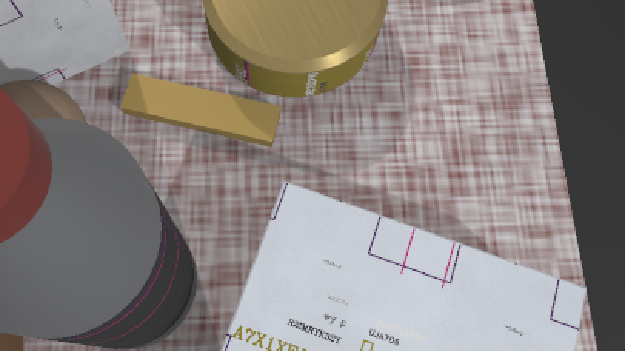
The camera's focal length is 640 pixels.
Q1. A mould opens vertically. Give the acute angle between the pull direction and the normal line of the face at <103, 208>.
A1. Roughly 67 deg.

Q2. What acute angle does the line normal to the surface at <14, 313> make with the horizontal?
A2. Roughly 23 deg.

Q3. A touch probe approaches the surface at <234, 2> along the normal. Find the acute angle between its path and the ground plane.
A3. Roughly 90 deg.

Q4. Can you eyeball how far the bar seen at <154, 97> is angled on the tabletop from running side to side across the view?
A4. Roughly 12 deg.

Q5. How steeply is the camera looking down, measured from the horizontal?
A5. Roughly 73 deg.

